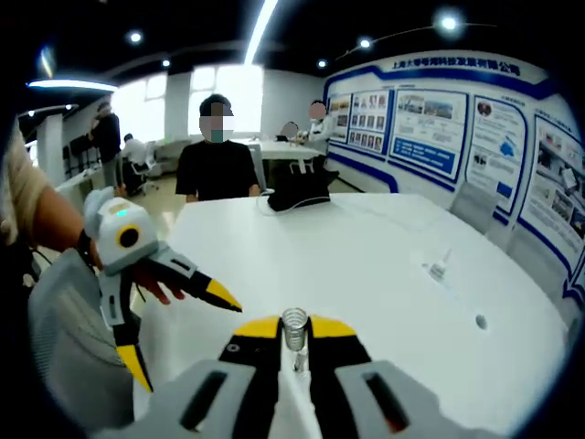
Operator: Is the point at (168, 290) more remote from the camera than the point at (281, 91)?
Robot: Nope.
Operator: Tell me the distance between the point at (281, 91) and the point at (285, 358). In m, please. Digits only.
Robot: 4.80
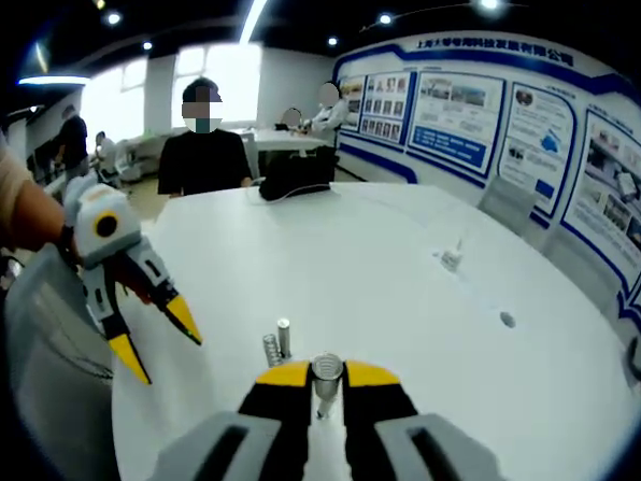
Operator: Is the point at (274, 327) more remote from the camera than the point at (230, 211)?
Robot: Nope.
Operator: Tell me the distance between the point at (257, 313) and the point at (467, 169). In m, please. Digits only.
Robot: 2.39
